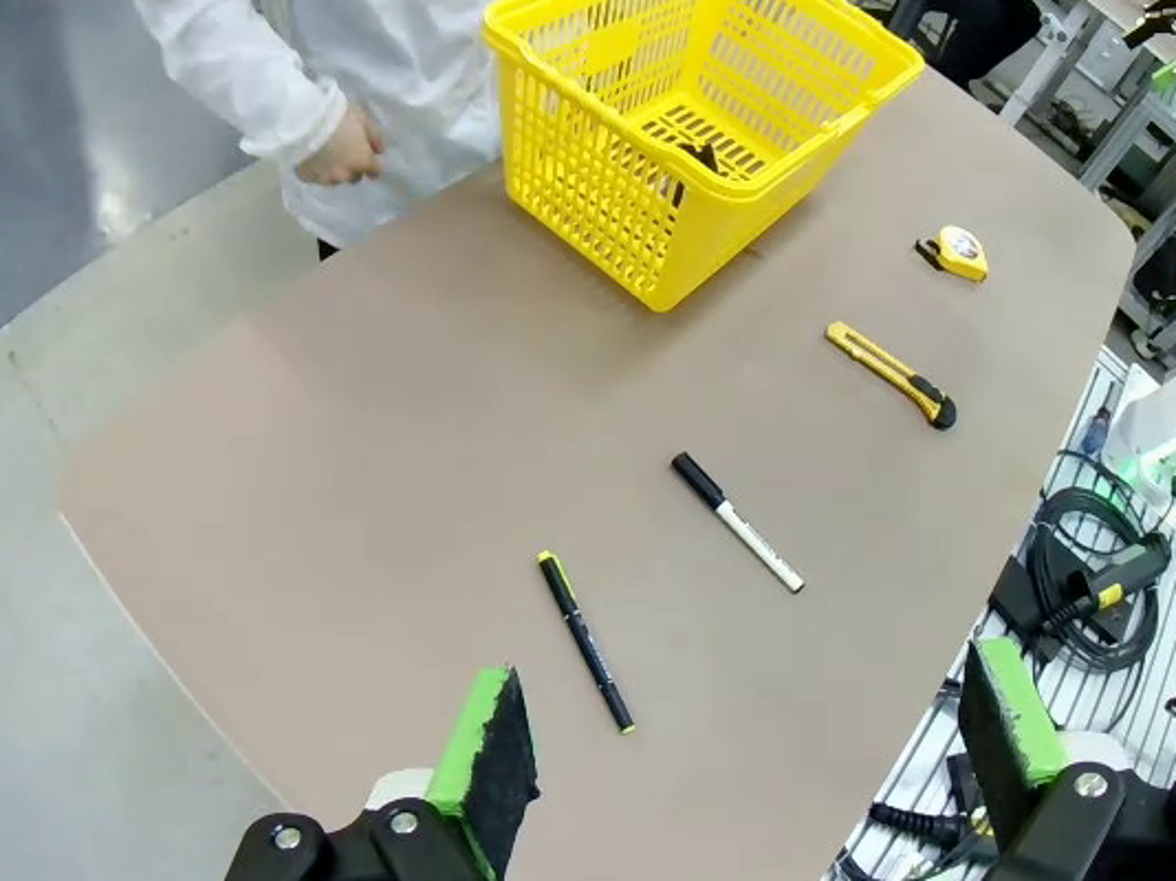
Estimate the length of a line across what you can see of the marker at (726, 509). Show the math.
True size ≈ 13.7 cm
Endpoints: (676, 455), (798, 588)
Size in the image = √((798 − 676)² + (588 − 455)²) = 180 px
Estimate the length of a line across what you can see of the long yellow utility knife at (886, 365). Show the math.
True size ≈ 14.4 cm
Endpoints: (835, 323), (953, 422)
Size in the image = √((953 − 835)² + (422 − 323)²) = 154 px
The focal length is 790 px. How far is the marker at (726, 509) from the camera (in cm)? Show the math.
Depth = focal length × true size / size in the image = 790 × 13.7 / 180 = 60.1 cm
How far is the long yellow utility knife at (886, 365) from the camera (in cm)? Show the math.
Depth = focal length × true size / size in the image = 790 × 14.4 / 154 = 73.9 cm
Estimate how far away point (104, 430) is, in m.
0.48
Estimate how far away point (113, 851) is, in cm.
99.6
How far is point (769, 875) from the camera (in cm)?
48.3
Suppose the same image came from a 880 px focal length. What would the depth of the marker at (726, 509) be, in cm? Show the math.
Depth = focal length × true size / size in the image = 880 × 13.7 / 180 = 67.0 cm
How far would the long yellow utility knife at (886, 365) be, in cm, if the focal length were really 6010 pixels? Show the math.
Depth = focal length × true size / size in the image = 6010 × 14.4 / 154 = 562.0 cm
